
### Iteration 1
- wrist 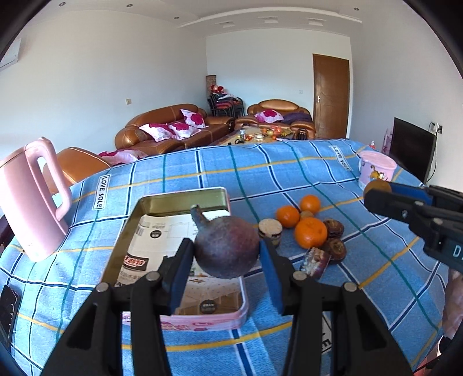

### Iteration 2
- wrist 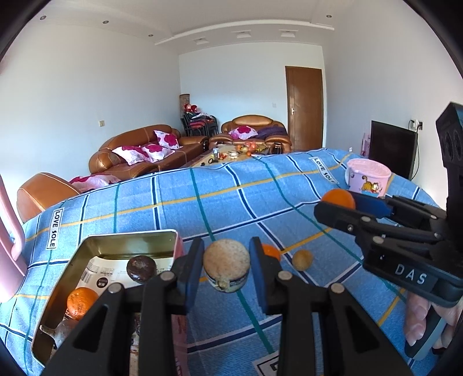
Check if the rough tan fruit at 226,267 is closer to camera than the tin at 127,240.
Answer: Yes.
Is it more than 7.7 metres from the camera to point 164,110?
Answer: No.
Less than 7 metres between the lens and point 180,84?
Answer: Yes.
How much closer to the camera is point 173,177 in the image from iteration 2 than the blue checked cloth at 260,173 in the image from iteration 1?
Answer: 0.050 metres.
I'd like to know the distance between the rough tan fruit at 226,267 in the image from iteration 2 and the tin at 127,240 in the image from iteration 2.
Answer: 0.160 metres.
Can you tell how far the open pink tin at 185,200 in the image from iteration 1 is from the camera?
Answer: 0.289 metres.
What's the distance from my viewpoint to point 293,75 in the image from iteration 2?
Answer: 3.111 metres.
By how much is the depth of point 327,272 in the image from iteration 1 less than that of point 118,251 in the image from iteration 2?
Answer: 0.029 metres.
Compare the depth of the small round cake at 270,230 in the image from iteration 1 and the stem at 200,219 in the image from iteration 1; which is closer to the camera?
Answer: The stem.
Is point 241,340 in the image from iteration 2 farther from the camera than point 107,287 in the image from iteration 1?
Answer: Yes.
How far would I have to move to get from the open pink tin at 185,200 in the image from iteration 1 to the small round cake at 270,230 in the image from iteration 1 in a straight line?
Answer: 0.147 metres.
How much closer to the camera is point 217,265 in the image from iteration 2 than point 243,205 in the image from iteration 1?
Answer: 0.209 metres.
